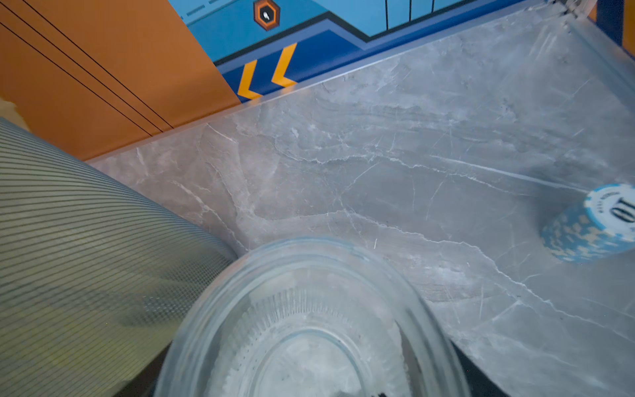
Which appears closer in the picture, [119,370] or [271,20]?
[119,370]

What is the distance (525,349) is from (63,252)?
0.342m

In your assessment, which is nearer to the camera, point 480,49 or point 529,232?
point 529,232

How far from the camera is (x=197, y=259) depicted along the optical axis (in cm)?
24.3

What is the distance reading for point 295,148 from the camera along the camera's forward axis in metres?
0.369

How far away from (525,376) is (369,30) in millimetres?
465

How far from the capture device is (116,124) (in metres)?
0.549

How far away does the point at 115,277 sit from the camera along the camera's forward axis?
15.4cm

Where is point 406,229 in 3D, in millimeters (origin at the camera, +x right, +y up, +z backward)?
(112, -39, -258)

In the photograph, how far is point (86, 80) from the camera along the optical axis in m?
0.447

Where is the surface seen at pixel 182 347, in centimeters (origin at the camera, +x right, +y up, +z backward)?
(-4.2, -4.7, -7.3)

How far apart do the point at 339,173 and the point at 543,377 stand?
0.262 metres

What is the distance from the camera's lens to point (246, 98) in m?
0.499

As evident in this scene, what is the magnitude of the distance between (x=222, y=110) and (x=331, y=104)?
0.285m

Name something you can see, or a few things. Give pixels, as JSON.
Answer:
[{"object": "clear jar", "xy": [310, 319]}]

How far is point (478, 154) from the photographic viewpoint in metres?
0.266

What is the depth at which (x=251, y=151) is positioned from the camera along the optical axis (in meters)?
0.402
